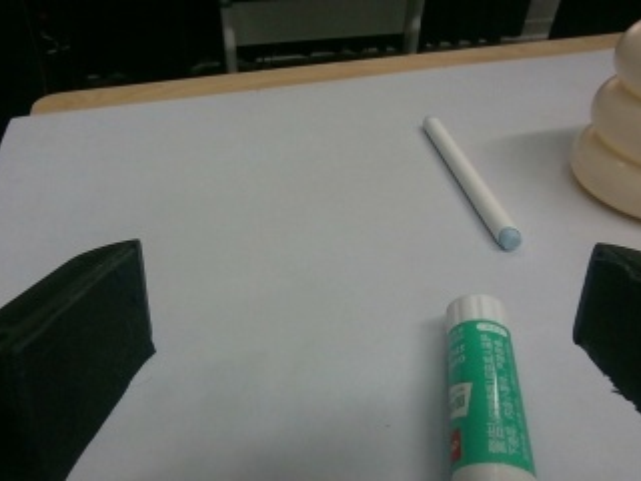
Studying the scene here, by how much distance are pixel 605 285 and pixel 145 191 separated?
0.254 metres

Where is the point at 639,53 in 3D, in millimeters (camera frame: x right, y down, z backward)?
(169, -99, -228)

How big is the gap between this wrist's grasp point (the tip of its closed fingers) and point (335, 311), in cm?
9.4

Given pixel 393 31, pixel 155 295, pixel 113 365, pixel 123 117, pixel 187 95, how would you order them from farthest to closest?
pixel 393 31 → pixel 187 95 → pixel 123 117 → pixel 155 295 → pixel 113 365

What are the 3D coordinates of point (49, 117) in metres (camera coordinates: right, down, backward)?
(-0.216, -0.098, -0.341)

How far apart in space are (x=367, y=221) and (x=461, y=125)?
154 mm

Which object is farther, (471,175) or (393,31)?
(393,31)

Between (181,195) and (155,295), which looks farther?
(181,195)

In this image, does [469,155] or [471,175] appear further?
[469,155]

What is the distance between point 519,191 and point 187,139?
0.776 feet

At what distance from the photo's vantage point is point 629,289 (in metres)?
0.074

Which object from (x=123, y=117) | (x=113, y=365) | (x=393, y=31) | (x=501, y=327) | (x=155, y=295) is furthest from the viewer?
(x=393, y=31)

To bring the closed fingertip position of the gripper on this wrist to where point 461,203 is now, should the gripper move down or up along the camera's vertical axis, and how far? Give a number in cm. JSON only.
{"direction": "up", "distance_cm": 3.0}

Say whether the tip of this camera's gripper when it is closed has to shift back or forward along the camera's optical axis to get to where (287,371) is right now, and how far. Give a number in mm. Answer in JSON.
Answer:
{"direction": "forward", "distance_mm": 66}

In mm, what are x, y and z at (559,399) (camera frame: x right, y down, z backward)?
(95, 63, -172)

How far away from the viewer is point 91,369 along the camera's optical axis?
0.214 feet

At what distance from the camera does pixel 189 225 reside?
0.247 meters

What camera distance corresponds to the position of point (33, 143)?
1.021ft

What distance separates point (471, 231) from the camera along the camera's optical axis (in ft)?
0.818

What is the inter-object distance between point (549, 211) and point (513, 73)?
24.0 cm

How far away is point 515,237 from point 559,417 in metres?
0.097

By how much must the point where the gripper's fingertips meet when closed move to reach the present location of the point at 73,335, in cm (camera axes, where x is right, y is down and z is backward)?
(-4.5, 0.7, 5.1)

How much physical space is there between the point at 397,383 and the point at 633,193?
188mm

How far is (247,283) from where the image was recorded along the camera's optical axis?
215mm

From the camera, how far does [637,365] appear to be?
74mm

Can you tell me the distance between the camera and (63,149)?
0.306 metres

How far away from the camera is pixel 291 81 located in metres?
0.462
